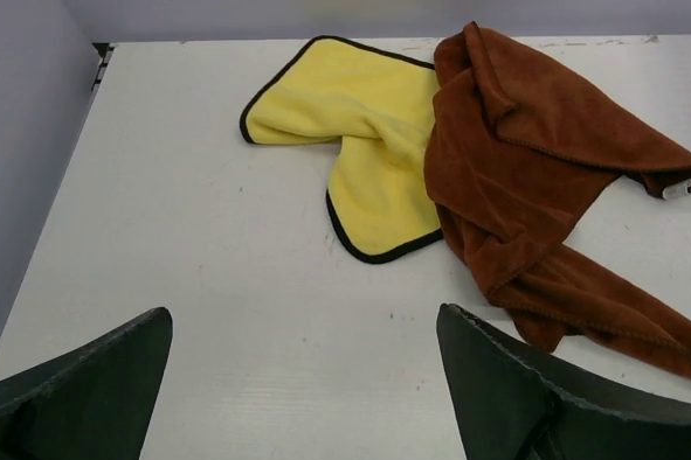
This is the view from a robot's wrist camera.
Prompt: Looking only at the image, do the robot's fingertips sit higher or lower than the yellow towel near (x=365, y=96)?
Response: lower

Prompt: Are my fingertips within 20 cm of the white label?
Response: no

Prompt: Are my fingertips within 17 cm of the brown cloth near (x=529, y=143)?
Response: no

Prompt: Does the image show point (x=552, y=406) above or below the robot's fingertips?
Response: below

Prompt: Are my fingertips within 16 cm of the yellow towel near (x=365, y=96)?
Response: no

